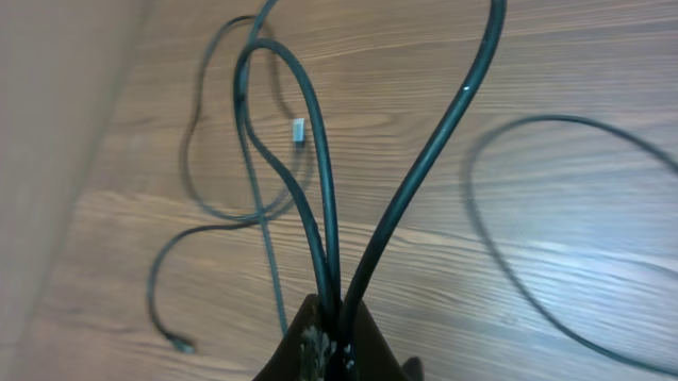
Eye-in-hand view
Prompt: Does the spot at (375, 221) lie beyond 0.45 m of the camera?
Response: No.

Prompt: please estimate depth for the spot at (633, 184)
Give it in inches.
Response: 10.8 in.

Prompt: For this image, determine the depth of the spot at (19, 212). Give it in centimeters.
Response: 47.5 cm.

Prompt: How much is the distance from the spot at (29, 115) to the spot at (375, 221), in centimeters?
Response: 50.4 cm.

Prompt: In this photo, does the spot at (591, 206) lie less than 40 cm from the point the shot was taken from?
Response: Yes.

